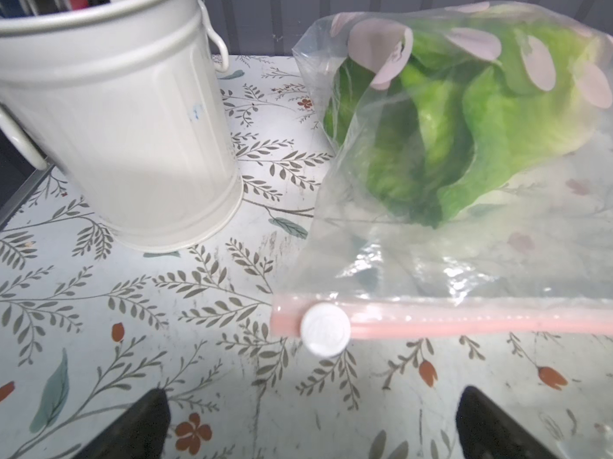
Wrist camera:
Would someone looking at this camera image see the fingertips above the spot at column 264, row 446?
yes

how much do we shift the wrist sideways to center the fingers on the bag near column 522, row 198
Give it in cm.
14.4 to the right

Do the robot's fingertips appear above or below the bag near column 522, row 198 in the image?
below

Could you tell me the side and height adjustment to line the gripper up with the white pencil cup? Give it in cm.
7.7 to the left; 8.9 up

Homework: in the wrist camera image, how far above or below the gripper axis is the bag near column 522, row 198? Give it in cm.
2.0 up

